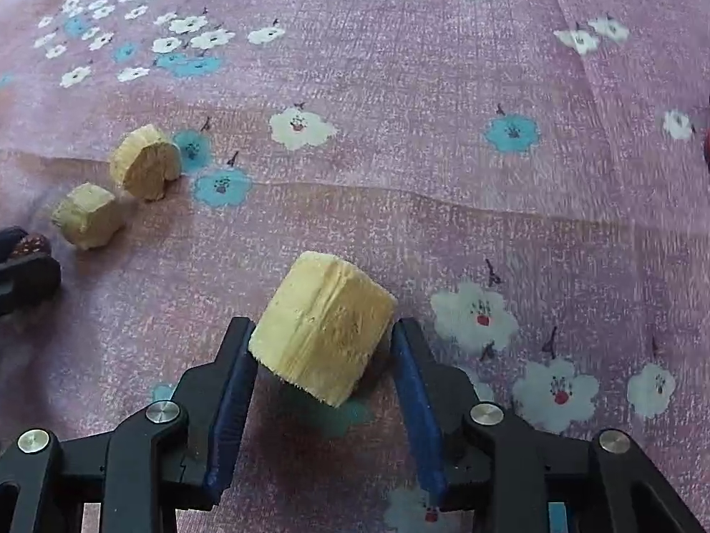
What would you say the width of the pale fruit chunk at column 324, row 321 is?
about 2.8 centimeters

Next: the pale fruit chunk at column 324, row 321 or the purple floral cloth, which is closer to the camera?
the pale fruit chunk

Determine the distance from the purple floral cloth at column 475, row 114 to the pale fruit chunk at column 324, row 321.
about 11.9 centimeters

